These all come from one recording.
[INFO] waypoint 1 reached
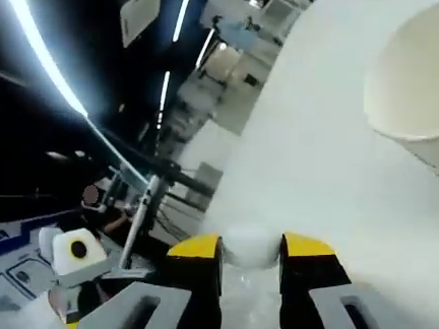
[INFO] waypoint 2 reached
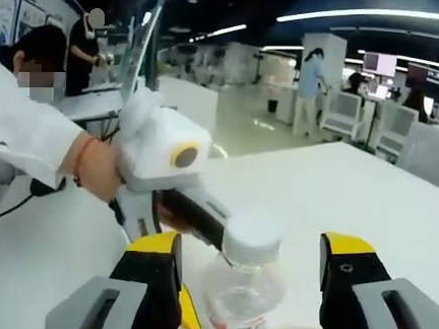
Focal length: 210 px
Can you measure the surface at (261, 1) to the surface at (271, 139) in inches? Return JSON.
{"answer_in": 118.1}
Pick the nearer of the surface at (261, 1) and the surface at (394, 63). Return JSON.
{"answer": "surface at (394, 63)"}
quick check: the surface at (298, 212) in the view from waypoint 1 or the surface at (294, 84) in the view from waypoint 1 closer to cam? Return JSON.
{"answer": "surface at (298, 212) in the view from waypoint 1"}
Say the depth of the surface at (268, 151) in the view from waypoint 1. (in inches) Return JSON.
{"answer_in": 14.3}
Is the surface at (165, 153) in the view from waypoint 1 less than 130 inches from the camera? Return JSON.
{"answer": false}
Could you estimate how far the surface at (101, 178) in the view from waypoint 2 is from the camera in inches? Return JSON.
{"answer_in": 7.5}
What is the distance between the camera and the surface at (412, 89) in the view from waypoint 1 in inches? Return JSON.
{"answer_in": 2.2}
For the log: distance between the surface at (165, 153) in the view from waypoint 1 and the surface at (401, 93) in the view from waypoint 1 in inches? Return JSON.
{"answer_in": 210.5}
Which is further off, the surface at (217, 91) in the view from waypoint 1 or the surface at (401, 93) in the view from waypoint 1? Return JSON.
{"answer": "surface at (217, 91) in the view from waypoint 1"}
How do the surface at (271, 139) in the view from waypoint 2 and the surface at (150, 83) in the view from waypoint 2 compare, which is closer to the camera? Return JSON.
{"answer": "surface at (150, 83) in the view from waypoint 2"}
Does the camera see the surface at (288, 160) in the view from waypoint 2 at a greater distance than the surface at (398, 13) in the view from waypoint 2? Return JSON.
{"answer": false}
